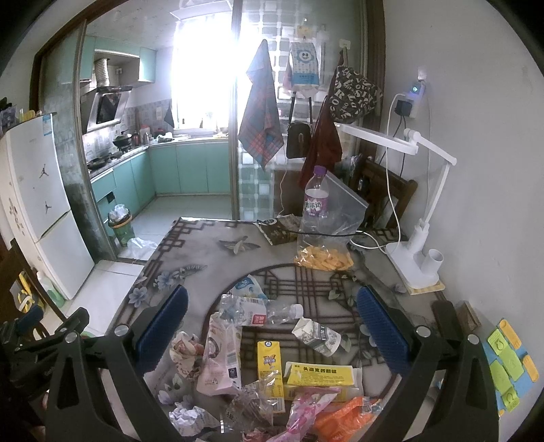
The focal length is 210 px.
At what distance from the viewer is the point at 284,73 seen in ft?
2.714

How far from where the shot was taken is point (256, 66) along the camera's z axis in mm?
791

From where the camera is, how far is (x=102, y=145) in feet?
6.174

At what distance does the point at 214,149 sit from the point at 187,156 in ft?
1.261

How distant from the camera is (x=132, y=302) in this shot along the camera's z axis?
1.357 ft

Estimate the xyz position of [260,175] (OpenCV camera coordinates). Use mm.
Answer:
(-71, -306, 1178)

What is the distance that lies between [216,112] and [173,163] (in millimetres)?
937

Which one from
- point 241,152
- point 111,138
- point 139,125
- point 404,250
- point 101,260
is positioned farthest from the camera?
point 139,125

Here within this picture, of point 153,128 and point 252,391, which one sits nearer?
point 252,391

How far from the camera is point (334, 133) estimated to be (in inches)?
35.82

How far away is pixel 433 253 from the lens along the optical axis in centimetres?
49.1

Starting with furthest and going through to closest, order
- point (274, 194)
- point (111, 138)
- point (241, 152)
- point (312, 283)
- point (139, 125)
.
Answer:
point (139, 125), point (111, 138), point (274, 194), point (241, 152), point (312, 283)

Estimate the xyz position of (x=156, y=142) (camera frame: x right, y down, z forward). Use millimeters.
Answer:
(-1581, -1179, 2359)

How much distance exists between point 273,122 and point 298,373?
0.987m

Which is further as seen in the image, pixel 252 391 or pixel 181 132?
pixel 181 132

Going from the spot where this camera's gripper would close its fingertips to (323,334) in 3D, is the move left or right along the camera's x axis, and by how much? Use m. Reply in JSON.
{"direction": "right", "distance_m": 0.092}

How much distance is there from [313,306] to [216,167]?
2.434 meters

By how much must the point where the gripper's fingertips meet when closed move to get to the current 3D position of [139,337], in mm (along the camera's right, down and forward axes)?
(-55, 7, -66)

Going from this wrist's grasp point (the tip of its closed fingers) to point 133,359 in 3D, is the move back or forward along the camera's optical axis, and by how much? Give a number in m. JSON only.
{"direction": "back", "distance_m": 0.075}

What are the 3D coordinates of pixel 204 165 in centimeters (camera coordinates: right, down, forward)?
(-88.1, -81.6, 251.0)

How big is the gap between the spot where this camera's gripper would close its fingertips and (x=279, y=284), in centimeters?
39.5

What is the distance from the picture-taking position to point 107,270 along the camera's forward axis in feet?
4.676

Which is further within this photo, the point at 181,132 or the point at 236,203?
the point at 181,132

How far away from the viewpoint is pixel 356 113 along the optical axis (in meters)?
0.748

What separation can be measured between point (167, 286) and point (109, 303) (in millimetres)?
1248

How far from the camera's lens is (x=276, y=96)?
0.883 meters

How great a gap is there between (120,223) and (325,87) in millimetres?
1983
